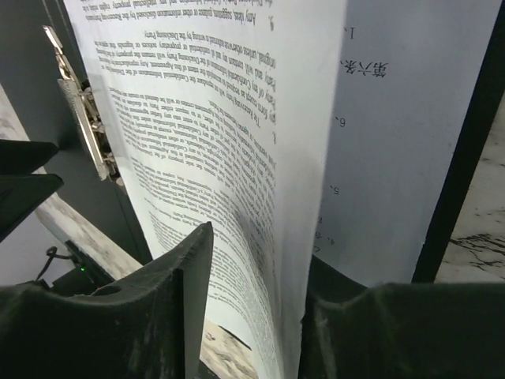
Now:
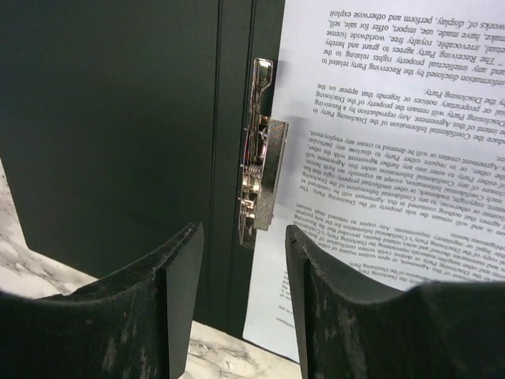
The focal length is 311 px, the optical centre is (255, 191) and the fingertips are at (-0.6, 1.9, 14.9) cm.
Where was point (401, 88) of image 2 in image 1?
[129, 34]
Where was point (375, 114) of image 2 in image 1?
[125, 64]
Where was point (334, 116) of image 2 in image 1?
[110, 70]
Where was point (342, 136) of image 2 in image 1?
[120, 89]
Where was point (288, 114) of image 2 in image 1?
[88, 72]
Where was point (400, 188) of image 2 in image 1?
[173, 138]
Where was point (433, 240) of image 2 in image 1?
[214, 195]
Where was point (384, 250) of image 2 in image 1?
[191, 202]
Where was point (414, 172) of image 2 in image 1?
[174, 121]
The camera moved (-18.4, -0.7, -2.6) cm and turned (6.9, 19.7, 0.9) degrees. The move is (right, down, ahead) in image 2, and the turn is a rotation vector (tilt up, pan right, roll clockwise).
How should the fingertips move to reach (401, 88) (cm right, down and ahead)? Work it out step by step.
Same point in image 1: (129, 34)
Lens distortion: small
Without the rotation = (129, 34) rotated by (-6.9, -19.7, -0.9) degrees = (-12, 52)
Shift in x = -12 − 401 = -413 px
Pixels from centre = -12 − 255 = -267 px
Depth = (focal length × move right − pixels from centre × move ahead) / shift = (311 × (-18.4) − (-267) × (-2.6)) / (-413) = (-5722.4 − 694.2) / (-413) = -6416.6 / (-413) = 15.5 cm
Right of the camera = (x − centre x) × depth / focal length = (401 − 255) × 15.5 / 311 = 7.3 cm
Down from the camera = (y − centre y) × depth / focal length = (88 − 191) × 15.5 / 311 = -5.1 cm
From the fingertips = (right, down, depth) − fingertips = (7.3, -5.1, 15.5) − (-0.6, 1.9, 14.9) = (7.9, -7.0, 0.6) cm
If I closed now, would that point be between the fingertips? no
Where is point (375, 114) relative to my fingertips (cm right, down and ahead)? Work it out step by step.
Same point in image 1: (125, 64)
Lens distortion: small
Without the rotation = (125, 64) rotated by (-6.9, -19.7, -0.9) degrees = (-20, 85)
Shift in x = -20 − 375 = -395 px
Pixels from centre = -20 − 255 = -275 px
Depth = (focal length × move right − pixels from centre × move ahead) / shift = (311 × (-18.4) − (-275) × (-2.6)) / (-395) = (-5722.4 − 715) / (-395) = -6437.4 / (-395) = 16.3 cm
Right of the camera = (x − centre x) × depth / focal length = (375 − 255) × 16.3 / 311 = 6.3 cm
Down from the camera = (y − centre y) × depth / focal length = (114 − 191) × 16.3 / 311 = -4.0 cm
From the fingertips = (right, down, depth) − fingertips = (6.3, -4.0, 16.3) − (-0.6, 1.9, 14.9) = (6.9, -5.9, 1.4) cm
If I closed now, would that point be between the fingertips? no
